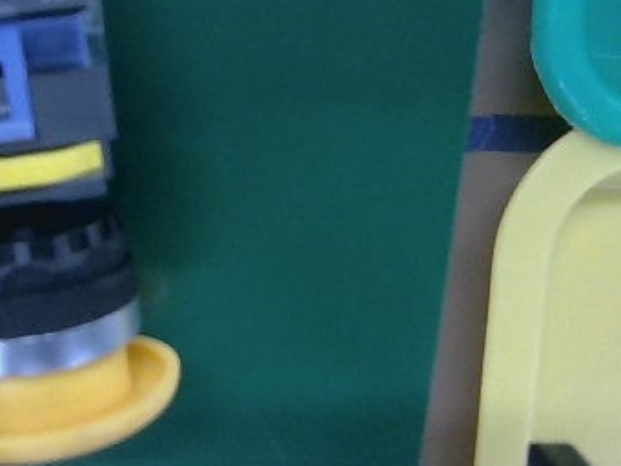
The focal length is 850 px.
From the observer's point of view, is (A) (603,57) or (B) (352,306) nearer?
(B) (352,306)

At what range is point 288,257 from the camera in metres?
0.15

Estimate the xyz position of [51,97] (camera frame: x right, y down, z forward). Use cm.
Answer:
(-3.4, -1.8, 10.7)

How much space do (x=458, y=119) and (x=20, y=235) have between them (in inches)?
3.07

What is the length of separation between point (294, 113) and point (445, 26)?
0.03 metres

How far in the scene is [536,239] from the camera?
207 mm

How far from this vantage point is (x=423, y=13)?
0.14 metres

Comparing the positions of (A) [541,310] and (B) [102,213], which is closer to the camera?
(B) [102,213]

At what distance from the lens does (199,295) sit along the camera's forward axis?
0.482 feet

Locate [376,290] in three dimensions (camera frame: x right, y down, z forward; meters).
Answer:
(0.011, 0.010, 0.154)

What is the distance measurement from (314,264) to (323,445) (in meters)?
0.03

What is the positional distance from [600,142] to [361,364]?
0.09m

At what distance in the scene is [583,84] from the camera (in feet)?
0.64

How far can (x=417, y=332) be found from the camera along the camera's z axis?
0.16 m

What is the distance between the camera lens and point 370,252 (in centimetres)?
15.2

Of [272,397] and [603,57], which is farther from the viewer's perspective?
[603,57]

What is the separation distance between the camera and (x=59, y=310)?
0.363 ft

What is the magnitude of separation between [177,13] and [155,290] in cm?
4.7

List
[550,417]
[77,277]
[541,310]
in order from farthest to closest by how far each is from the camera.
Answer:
[550,417] > [541,310] > [77,277]

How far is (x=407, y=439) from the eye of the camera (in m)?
0.16

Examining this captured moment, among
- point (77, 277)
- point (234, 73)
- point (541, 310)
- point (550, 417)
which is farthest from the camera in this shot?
point (550, 417)

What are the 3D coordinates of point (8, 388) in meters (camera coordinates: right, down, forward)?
(-0.041, 0.021, 0.112)

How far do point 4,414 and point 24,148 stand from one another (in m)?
0.04
